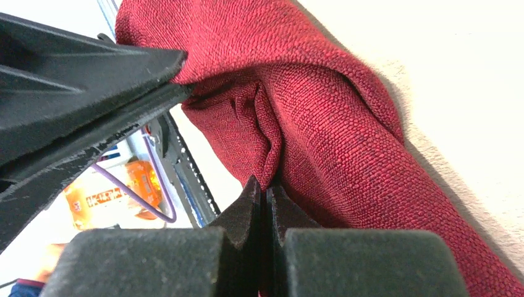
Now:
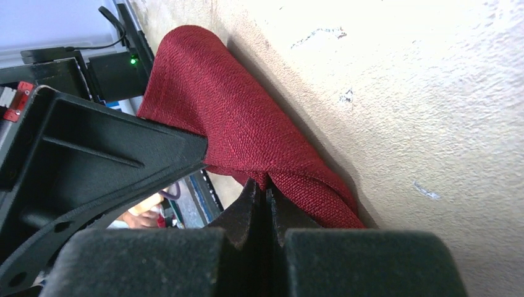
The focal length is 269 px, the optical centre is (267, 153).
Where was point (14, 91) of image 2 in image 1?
out of view
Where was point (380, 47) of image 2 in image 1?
out of view
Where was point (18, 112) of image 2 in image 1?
out of view
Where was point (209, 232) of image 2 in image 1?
on the gripper
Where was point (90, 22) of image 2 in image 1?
hidden
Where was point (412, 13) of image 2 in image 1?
out of view
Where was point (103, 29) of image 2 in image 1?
hidden
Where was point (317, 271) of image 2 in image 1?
on the gripper
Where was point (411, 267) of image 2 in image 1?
on the gripper
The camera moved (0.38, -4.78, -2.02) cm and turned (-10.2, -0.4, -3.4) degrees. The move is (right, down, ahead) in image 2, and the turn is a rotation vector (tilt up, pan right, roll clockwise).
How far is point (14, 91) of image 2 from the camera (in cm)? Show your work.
In image 1: out of view, so can't triangulate
Estimated depth ≈ 12.6 cm
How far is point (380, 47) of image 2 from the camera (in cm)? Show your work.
In image 1: out of view, so can't triangulate
Estimated depth ≈ 7.4 cm
